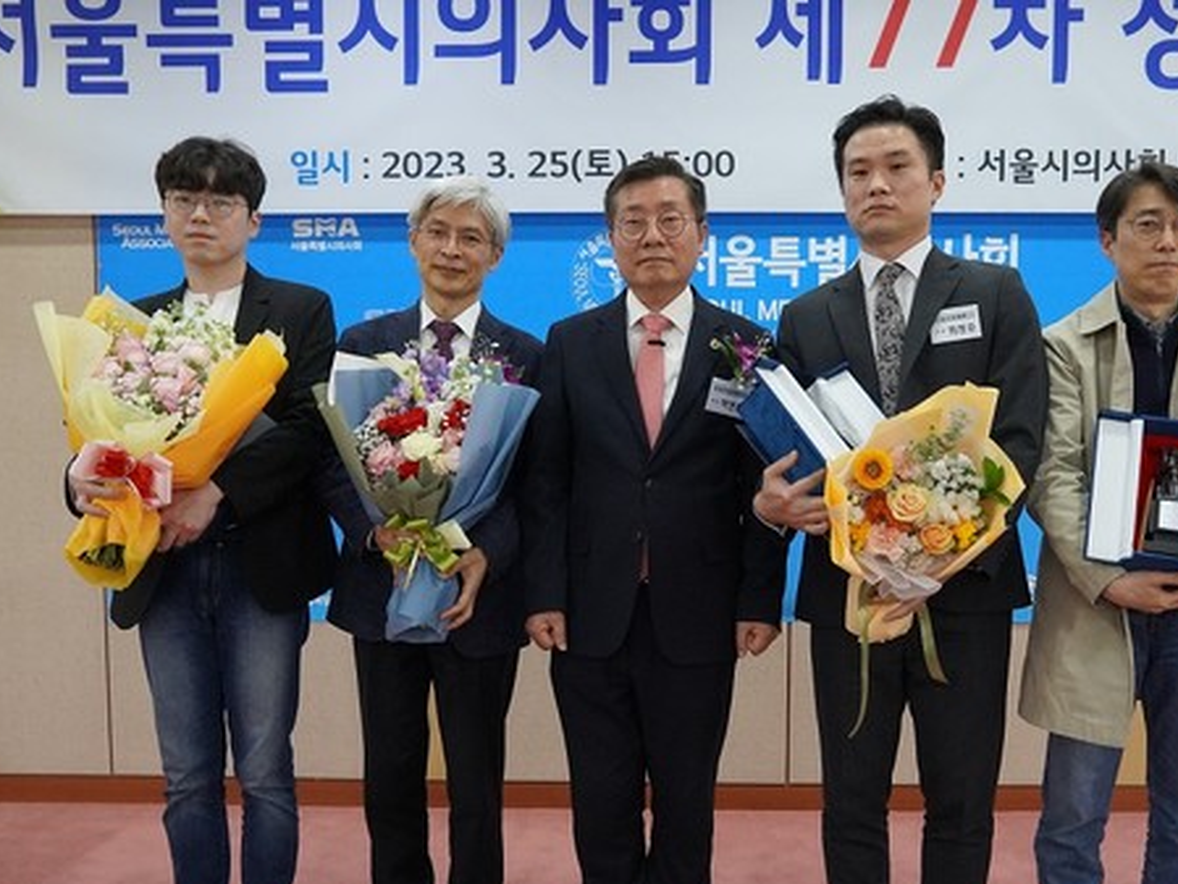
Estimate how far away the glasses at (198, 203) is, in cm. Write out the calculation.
Endpoints: (163, 202), (246, 209)
True size ~ 16.7 cm
Apparent size = sqrt((246 - 163)**2 + (209 - 202)**2) = 83 px
Focal length ~ 1180 px
Distance from the camera = focal length * true size / apparent size = 1180 * 16.7 / 83 = 237.4 cm
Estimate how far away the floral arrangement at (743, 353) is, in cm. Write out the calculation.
Endpoints: (710, 348), (774, 348)
True size ~ 12.1 cm
Apparent size = 774 - 710 = 64 px
Distance from the camera = focal length * true size / apparent size = 1180 * 12.1 / 64 = 223.1 cm
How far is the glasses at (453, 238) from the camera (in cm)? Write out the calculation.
Endpoints: (416, 232), (494, 238)
True size ~ 15.9 cm
Apparent size = sqrt((494 - 416)**2 + (238 - 232)**2) = 78 px
Distance from the camera = focal length * true size / apparent size = 1180 * 15.9 / 78 = 240.5 cm
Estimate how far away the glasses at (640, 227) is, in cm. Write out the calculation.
Endpoints: (612, 230), (687, 226)
True size ~ 14.8 cm
Apparent size = sqrt((687 - 612)**2 + (230 - 226)**2) = 75 px
Distance from the camera = focal length * true size / apparent size = 1180 * 14.8 / 75 = 232.9 cm
